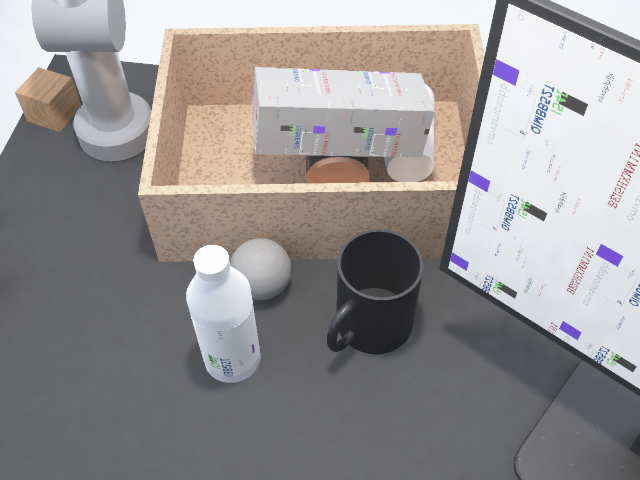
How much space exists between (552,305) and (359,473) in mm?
244

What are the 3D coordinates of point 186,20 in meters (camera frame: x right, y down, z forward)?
(-0.404, -0.664, 2.324)

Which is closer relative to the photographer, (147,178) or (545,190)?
(545,190)

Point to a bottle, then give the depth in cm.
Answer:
(223, 316), 68.3 cm

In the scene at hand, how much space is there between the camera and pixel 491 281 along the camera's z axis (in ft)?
2.24

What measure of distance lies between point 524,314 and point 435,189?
16.5cm

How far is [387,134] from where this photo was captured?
824 mm

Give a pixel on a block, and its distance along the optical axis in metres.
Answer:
[48,99], 0.959 metres

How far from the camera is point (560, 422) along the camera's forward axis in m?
0.75

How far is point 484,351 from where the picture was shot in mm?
805

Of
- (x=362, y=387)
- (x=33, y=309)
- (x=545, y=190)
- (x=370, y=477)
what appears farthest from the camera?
(x=33, y=309)

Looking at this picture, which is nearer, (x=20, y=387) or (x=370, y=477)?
(x=370, y=477)

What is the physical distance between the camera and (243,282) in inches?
27.35

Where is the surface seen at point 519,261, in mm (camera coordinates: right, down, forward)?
(166, 18, 638)

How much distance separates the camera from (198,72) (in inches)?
38.31

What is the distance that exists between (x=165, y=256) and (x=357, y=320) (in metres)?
0.24

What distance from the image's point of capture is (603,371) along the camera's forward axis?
2.171 feet

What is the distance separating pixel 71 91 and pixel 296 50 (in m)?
0.30

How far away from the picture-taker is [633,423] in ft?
2.45
